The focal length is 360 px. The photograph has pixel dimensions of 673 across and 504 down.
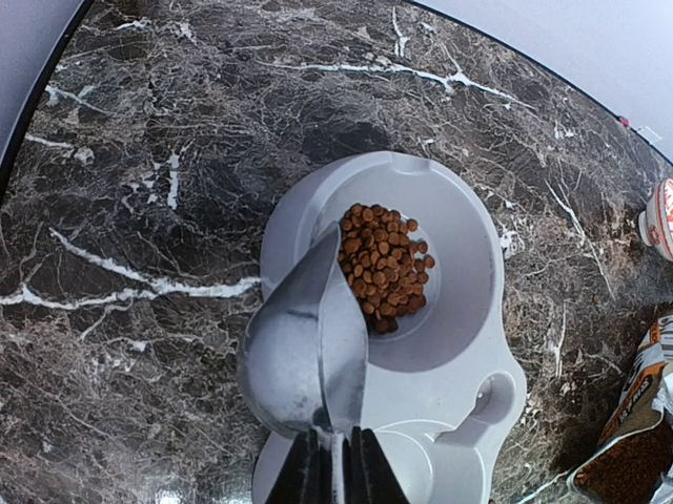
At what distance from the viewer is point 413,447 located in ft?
0.722

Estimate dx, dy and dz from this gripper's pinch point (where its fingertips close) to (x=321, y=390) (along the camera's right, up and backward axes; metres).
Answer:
(-0.004, 0.017, 0.000)

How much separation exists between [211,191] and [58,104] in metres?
0.148

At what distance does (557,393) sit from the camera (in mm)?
277

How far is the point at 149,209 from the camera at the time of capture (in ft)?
0.698

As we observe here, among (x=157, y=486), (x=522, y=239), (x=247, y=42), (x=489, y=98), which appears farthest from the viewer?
(x=489, y=98)

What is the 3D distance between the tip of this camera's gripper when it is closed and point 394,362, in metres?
0.114

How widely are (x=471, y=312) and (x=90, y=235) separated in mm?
251

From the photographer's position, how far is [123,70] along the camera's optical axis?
0.221 metres

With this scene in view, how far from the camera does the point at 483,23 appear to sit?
1.116ft

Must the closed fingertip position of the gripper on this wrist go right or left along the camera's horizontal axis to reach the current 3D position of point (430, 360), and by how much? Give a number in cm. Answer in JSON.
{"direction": "right", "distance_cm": 5.8}

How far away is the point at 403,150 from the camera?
0.270 metres

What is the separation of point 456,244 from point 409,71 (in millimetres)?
164

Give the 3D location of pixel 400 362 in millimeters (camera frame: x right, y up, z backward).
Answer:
(42, -63, -201)

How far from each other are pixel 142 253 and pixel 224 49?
6.62 inches

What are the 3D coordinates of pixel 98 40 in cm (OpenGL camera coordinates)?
(-18.7, 17.4, -21.8)

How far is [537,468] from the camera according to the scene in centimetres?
25.9

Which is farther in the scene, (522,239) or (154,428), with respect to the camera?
(522,239)

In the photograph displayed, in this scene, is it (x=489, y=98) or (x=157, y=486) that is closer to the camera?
(x=157, y=486)

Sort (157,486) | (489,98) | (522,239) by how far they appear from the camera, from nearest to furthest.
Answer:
(157,486), (522,239), (489,98)

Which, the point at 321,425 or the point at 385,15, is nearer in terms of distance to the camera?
the point at 321,425

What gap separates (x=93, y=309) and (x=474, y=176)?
305 mm

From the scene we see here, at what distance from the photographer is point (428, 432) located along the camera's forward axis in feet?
0.636

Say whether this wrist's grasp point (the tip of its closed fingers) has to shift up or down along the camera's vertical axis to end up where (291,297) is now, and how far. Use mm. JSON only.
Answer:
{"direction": "up", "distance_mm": 40}

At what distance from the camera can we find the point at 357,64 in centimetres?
27.4

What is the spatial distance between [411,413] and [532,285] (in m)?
0.181

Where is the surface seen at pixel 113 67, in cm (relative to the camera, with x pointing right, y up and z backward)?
(-16.5, 14.3, -21.9)
